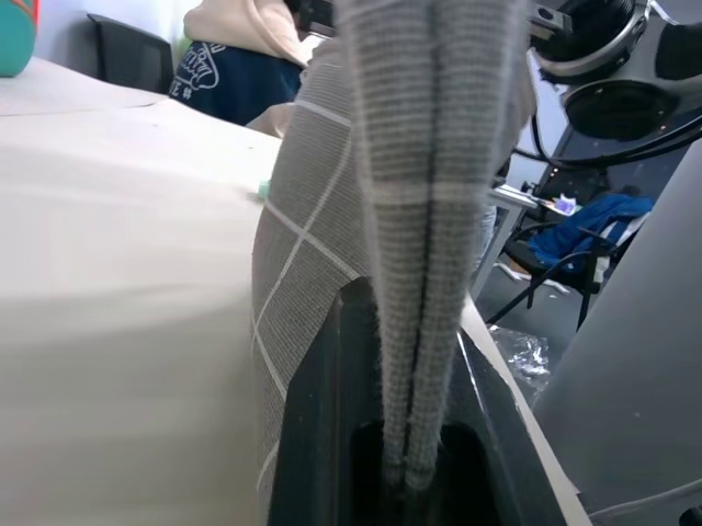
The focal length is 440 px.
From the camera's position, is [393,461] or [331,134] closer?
[393,461]

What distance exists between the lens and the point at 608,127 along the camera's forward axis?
29.8 cm

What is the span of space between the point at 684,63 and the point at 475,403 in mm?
312

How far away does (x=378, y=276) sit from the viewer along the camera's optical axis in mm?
61

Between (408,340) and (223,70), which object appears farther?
(223,70)

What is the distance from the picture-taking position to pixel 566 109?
31.1 cm

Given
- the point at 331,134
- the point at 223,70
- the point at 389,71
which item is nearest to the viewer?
the point at 389,71

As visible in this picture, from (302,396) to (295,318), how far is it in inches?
2.09

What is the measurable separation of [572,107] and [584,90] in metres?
0.016

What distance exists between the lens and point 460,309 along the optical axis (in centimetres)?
5.9

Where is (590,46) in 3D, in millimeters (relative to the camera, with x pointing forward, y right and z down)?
(261, 148, -134)

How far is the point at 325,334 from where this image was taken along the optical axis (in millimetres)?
71

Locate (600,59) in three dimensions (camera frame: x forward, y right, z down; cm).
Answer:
(26.5, 15.6, -12.8)

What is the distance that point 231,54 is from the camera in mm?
881

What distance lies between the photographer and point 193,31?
0.894 m

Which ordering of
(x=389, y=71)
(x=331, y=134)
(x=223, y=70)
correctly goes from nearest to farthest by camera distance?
(x=389, y=71)
(x=331, y=134)
(x=223, y=70)

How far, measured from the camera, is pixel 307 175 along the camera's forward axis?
0.130 meters

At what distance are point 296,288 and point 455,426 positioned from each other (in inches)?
2.74

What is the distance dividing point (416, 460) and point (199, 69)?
0.991 m

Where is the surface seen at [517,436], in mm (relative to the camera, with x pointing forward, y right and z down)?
(60, 23, 24)

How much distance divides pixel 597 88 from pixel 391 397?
0.304 meters

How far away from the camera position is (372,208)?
0.061m

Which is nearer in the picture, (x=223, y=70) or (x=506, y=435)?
(x=506, y=435)
